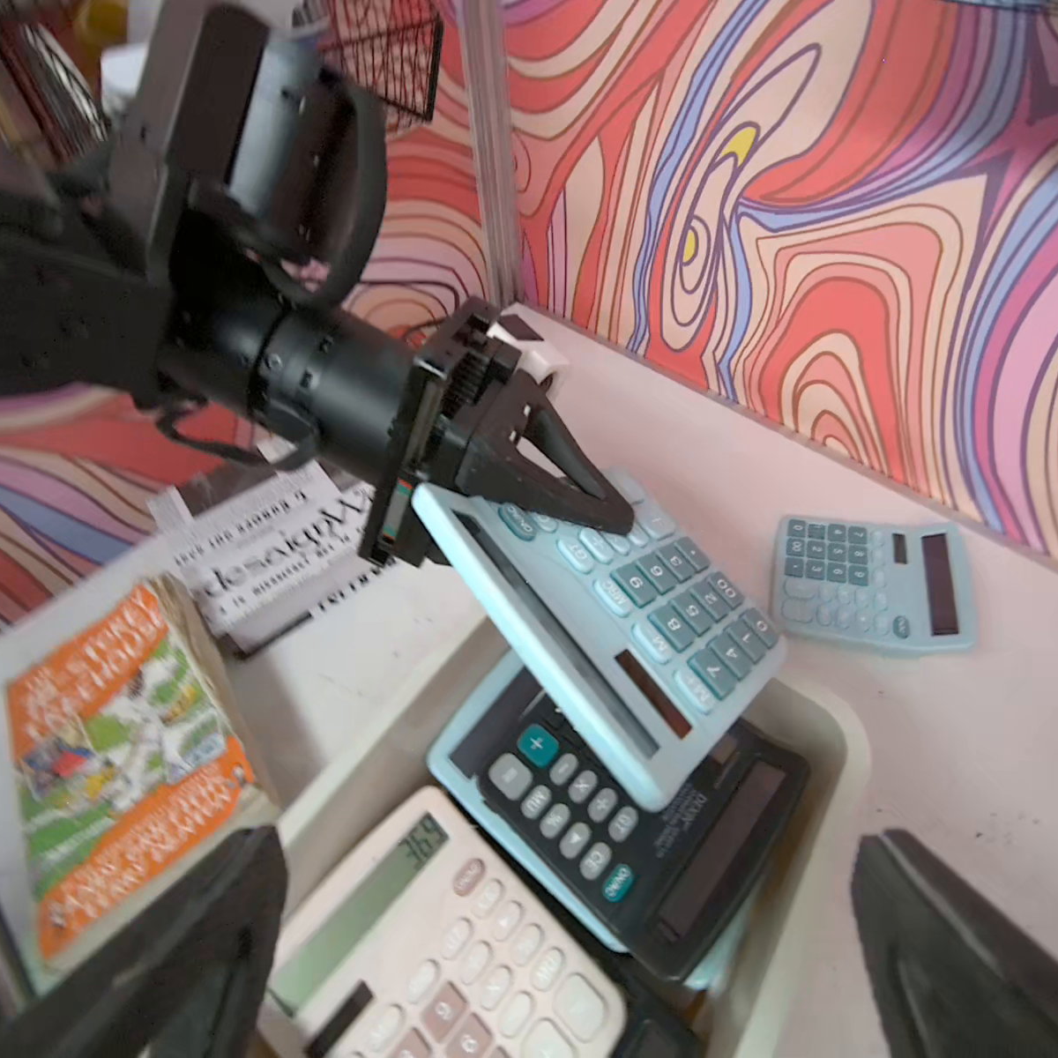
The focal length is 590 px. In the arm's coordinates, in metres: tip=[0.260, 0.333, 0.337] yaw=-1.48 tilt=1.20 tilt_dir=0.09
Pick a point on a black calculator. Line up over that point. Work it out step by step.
Black calculator: pixel (652, 875)
Spot straight below the gripper: (585, 1023)
Error right in the image ≈ 0.032 m
Error up in the image ≈ 0.050 m
Image right, in the arm's axes = (cos(yaw), sin(yaw)) = (cos(-1.48), sin(-1.48)) = (0.091, -0.996)
Image up, in the arm's axes = (-sin(yaw), cos(yaw)) = (0.996, 0.091)
Move = error right * image right + error up * image up = 0.032 * (0.091, -0.996) + 0.050 * (0.996, 0.091) = (0.053, -0.027) m
Goal = tip + move = (0.260, 0.333) + (0.053, -0.027) = (0.313, 0.306) m
Distance to move = sqrt(0.053^2 + (-0.027)^2) = 0.059 m
Lined up to begin with (within 0.02 m)? 0.059 >= 0.02, so no
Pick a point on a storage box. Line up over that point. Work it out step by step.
Storage box: pixel (376, 773)
Spot straight below the gripper: (585, 1023)
Error right in the image ≈ -0.107 m
Error up in the image ≈ 0.090 m
Image right, in the arm's axes = (cos(yaw), sin(yaw)) = (cos(-1.48), sin(-1.48)) = (0.091, -0.996)
Image up, in the arm's axes = (-sin(yaw), cos(yaw)) = (0.996, 0.091)
Move = error right * image right + error up * image up = -0.107 * (0.091, -0.996) + 0.090 * (0.996, 0.091) = (0.080, 0.115) m
Goal = tip + move = (0.260, 0.333) + (0.080, 0.115) = (0.340, 0.448) m
Distance to move = sqrt(0.080^2 + 0.115^2) = 0.140 m
Lined up to begin with (within 0.02 m)? 0.140 >= 0.02, so no
